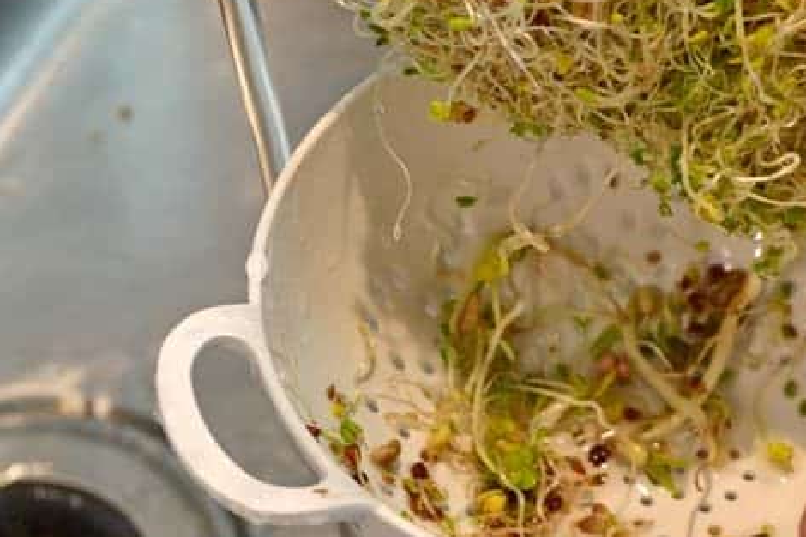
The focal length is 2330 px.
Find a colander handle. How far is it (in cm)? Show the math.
Position in the image: (208, 446)
Edge pixels: (174, 328), (299, 522)
Span in pixels = √((299 - 174)² + (522 - 328)²) = 231 px
Physical span ≈ 4.5 cm
Distance = focal length · physical span / span in pixels = 2330 · 4.5 / 231 = 45.4 cm
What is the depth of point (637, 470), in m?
0.540
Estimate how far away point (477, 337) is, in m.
0.545
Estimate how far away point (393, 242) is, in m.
0.543
